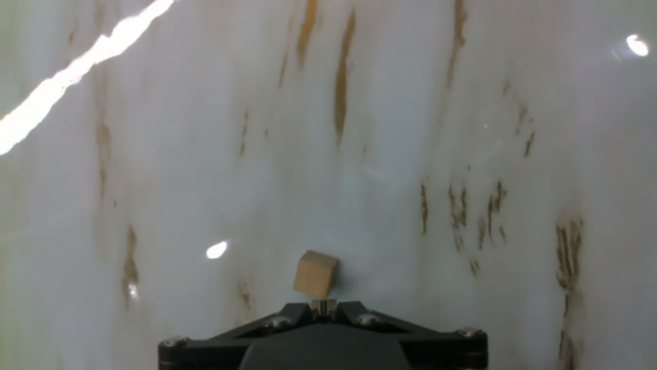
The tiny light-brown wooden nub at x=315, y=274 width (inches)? Maybe 0.9 in.
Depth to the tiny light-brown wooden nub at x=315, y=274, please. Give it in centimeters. Approximately 26.0 cm.
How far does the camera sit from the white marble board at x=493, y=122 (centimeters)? Estimated at 24.7 cm.
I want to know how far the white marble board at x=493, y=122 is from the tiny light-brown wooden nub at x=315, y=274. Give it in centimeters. Looks like 12.7 cm.
